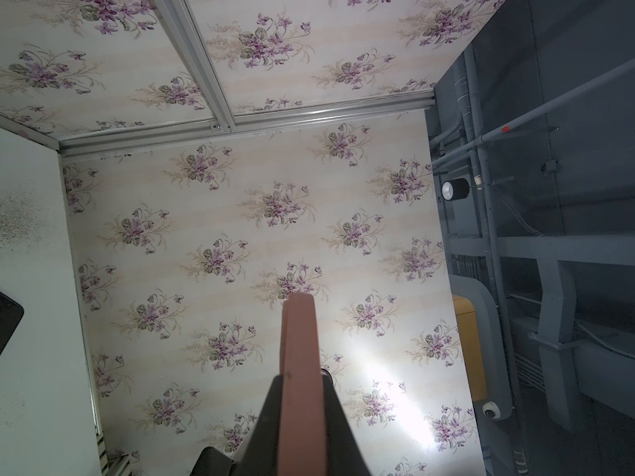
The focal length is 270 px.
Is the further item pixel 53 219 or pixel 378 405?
pixel 378 405

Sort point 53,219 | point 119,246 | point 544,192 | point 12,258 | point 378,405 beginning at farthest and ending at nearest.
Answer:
point 544,192 → point 378,405 → point 119,246 → point 53,219 → point 12,258

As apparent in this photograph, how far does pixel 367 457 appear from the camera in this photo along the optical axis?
2.477ft

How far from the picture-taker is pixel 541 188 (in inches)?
98.72

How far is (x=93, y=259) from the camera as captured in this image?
2.144 ft

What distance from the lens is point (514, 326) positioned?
2.37m

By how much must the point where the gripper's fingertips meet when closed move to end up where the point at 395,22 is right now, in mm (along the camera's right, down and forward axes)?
(149, -424, 406)

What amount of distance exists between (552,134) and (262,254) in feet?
9.40

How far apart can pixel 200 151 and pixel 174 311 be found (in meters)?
0.40

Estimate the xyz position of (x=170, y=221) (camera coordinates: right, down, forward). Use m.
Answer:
(-0.391, -0.042, 0.685)

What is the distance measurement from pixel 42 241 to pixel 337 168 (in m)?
0.68

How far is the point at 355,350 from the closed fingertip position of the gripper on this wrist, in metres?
0.72

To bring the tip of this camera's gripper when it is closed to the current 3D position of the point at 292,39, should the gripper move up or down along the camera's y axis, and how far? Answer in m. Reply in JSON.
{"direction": "up", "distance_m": 0.390}

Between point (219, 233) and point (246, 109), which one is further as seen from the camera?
point (219, 233)

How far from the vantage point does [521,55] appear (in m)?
2.49

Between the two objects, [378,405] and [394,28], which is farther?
[378,405]

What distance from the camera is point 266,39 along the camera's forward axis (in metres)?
0.47

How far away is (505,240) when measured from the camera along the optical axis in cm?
233.5

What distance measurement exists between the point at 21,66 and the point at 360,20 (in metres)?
0.57

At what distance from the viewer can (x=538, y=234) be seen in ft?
7.23

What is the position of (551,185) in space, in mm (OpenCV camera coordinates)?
(2037, -435, 2461)

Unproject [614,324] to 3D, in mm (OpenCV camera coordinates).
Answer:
(2112, 576, 2048)

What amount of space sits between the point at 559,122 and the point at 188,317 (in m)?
3.07

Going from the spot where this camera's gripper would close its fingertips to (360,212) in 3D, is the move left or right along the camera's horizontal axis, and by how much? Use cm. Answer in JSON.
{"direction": "right", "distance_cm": 12.4}

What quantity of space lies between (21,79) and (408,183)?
0.85 meters

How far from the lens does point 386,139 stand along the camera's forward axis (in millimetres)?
773

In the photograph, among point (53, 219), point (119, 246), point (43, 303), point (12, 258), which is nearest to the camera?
point (12, 258)
